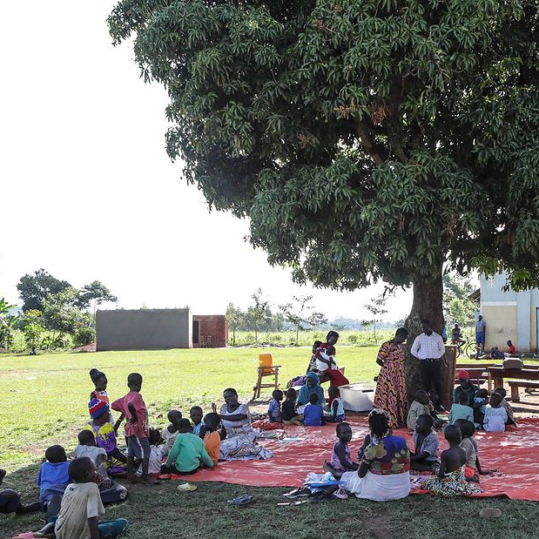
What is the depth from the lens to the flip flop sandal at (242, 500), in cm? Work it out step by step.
Opposite edges: (230, 504), (253, 495)
Actual size across the view ~ 26.9 cm
Size in the image = sqrt((253 - 230)**2 + (504 - 495)**2) = 25 px
Focal length ~ 630 px
Distance from the camera = focal length * actual size / size in the image = 630 * 26.9 / 25 = 677.9 cm
